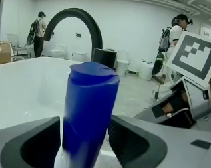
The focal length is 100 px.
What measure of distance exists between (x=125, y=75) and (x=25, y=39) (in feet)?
12.91

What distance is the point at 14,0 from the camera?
174.6cm

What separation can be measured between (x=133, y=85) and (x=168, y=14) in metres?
2.68

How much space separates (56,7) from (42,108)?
3.75 meters

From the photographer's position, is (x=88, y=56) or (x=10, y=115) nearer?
(x=10, y=115)

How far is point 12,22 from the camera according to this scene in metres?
2.00

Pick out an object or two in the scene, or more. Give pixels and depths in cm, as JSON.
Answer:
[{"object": "blue cylindrical plastic bottle", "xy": [88, 117], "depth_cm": 7.7}]

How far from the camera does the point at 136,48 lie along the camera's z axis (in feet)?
10.28

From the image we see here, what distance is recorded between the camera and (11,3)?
1.66 m

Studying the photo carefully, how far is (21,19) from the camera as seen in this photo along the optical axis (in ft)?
7.62

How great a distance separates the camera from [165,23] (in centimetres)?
273.9

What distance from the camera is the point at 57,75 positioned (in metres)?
0.93

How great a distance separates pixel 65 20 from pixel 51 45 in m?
1.09

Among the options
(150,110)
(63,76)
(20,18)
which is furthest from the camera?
(20,18)

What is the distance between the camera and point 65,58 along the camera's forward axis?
340.6 cm

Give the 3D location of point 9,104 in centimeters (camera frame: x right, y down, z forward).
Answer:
(-68.5, 18.1, 52.5)

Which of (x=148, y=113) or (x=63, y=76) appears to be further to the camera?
(x=63, y=76)

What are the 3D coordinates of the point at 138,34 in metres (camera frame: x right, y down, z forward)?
(1.092, -1.547, 2.952)
